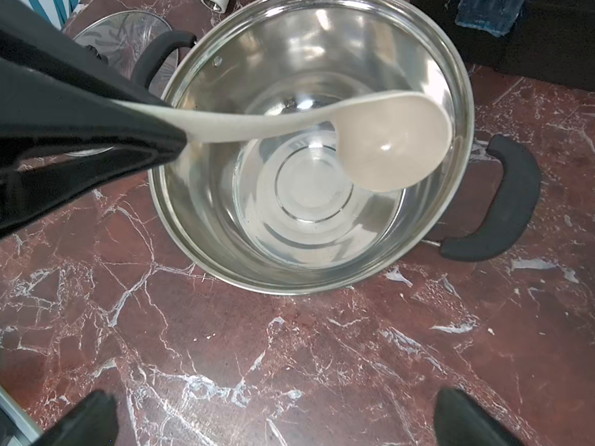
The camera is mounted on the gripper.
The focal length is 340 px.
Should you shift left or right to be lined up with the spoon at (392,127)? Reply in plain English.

With respect to the fingers, the spoon at (392,127) is located on the right.

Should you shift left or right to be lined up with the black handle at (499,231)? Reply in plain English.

With respect to the fingers, the black handle at (499,231) is located on the right.

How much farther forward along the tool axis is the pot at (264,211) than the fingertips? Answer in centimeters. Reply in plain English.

The forward offset of the pot at (264,211) from the gripper's fingertips along the gripper's axis is 27.9 cm.

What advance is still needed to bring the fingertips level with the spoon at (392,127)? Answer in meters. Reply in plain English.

In the pointing direction, the distance still to close between the jaws and the spoon at (392,127) is 0.202 m.

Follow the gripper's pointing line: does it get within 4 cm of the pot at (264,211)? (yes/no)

No

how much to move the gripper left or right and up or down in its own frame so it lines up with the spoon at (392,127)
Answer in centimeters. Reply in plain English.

To center the spoon at (392,127) on the tool axis, the gripper moves 9.2 cm to the right and 2.4 cm up.

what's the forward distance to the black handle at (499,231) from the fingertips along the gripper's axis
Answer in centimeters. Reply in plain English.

Depth-wise, along the approach, the black handle at (499,231) lies in front of the fingers by 11.6 cm.

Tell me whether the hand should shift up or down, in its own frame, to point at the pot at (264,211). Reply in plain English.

In the tool frame, pointing straight at the pot at (264,211) requires the gripper to move down.

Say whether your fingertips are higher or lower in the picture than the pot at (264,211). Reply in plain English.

The fingertips are lower in the picture.

